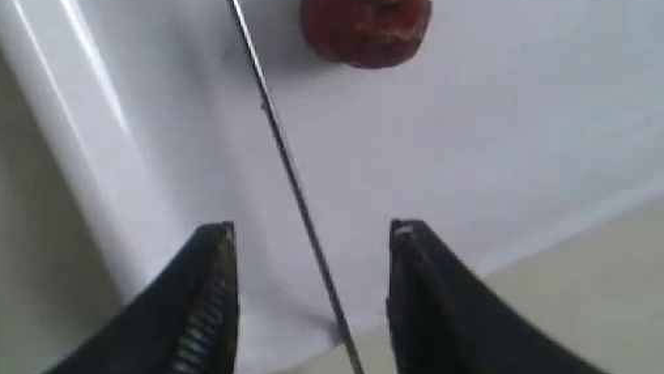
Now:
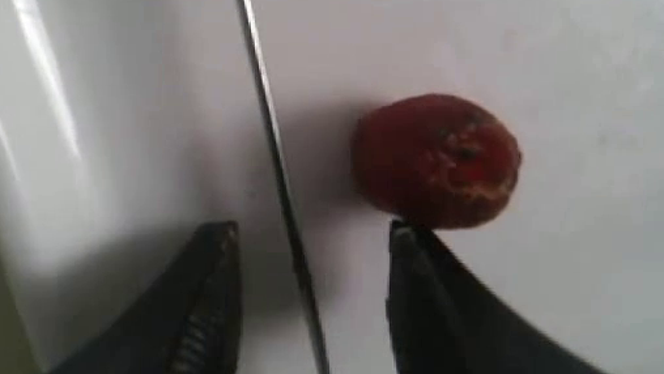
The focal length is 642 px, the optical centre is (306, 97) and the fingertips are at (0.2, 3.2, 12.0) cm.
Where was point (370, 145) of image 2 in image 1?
[313, 7]
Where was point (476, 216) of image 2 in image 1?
[395, 55]
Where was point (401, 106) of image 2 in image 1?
out of view
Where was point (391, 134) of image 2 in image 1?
out of view
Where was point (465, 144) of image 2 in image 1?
out of view
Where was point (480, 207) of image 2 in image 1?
[397, 47]
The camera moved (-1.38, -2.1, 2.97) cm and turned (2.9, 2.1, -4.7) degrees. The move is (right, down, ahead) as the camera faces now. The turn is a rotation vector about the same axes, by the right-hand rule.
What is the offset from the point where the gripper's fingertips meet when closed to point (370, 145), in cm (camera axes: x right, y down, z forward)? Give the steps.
In image 1: (313, 7)
Lens distortion: small
With the camera's turn undone = (313, 7) rotated by (-2.9, -2.1, 4.7) degrees = (295, 40)
Parallax in y = 40 − 145 = -105 px
Pixels from centre = 40 − 97 = -57 px
Depth = (focal length × move down − pixels from centre × move ahead) / parallax = (642 × (-2.1) − (-57) × 2.97) / (-105) = (-1348.2 − (-169.29)) / (-105) = -1178.91 / (-105) = 11.2 cm
Right of the camera = (x − centre x) × depth / focal length = (370 − 306) × 11.2 / 642 = 1.1 cm
Down from the camera = (y − centre y) × depth / focal length = (145 − 97) × 11.2 / 642 = 0.8 cm
Offset = (right, down, depth) − fingertips = (1.1, 0.8, 11.2) − (0.2, 3.2, 12.0) = (0.9, -2.4, -0.8) cm
Would the fingertips close on that exact spot? no
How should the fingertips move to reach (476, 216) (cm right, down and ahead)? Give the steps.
In image 1: (395, 55)
Lens distortion: small
With the camera's turn undone = (395, 55) rotated by (-2.9, -2.1, 4.7) degrees = (373, 94)
Parallax in y = 94 − 216 = -122 px
Pixels from centre = 94 − 97 = -3 px
Depth = (focal length × move down − pixels from centre × move ahead) / parallax = (642 × (-2.1) − (-3) × 2.97) / (-122) = (-1348.2 − (-8.91)) / (-122) = -1339.29 / (-122) = 11.0 cm
Right of the camera = (x − centre x) × depth / focal length = (476 − 306) × 11.0 / 642 = 2.9 cm
Down from the camera = (y − centre y) × depth / focal length = (216 − 97) × 11.0 / 642 = 2.0 cm
Offset = (right, down, depth) − fingertips = (2.9, 2.0, 11.0) − (0.2, 3.2, 12.0) = (2.7, -1.2, -1.0) cm
Would the fingertips close on that exact spot? maybe
